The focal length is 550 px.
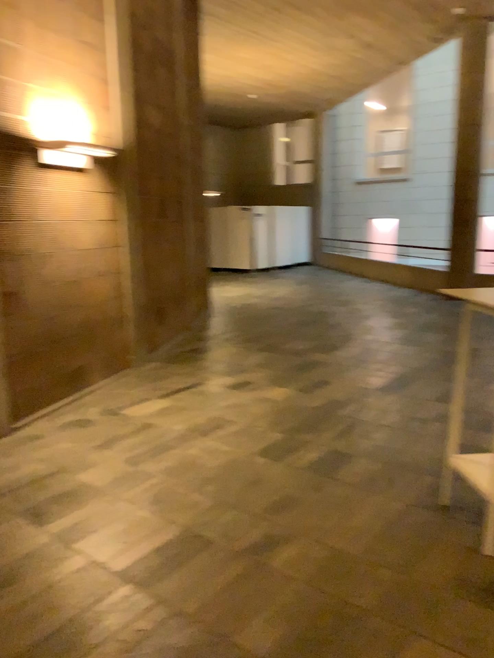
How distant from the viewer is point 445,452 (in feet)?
11.0

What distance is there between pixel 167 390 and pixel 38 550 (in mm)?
2383

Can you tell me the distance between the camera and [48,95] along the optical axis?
4273mm

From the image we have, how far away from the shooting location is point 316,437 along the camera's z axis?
392 centimetres

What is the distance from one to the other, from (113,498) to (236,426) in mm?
1248

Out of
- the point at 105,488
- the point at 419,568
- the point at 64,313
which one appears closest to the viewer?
the point at 419,568

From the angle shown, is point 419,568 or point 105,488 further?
point 105,488

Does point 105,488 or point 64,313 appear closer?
point 105,488

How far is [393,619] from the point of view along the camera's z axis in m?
2.15

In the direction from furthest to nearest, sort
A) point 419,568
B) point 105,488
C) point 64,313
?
point 64,313 > point 105,488 > point 419,568

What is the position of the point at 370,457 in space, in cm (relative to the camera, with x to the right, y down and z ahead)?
(80, 85, 357)

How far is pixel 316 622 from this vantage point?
84.3 inches

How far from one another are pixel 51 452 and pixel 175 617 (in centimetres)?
191

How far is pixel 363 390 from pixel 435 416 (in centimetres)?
75

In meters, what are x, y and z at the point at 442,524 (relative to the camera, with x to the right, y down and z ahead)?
(0.99, 1.00, 2.79)

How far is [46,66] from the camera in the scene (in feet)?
13.9

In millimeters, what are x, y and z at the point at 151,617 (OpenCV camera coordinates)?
(-382, 1153, 2184)

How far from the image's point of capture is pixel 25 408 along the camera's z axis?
4285 mm

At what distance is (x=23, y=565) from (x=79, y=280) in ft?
8.91

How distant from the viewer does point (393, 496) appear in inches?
121

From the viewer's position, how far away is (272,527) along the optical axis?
2.79 metres

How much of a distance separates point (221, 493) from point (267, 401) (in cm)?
161
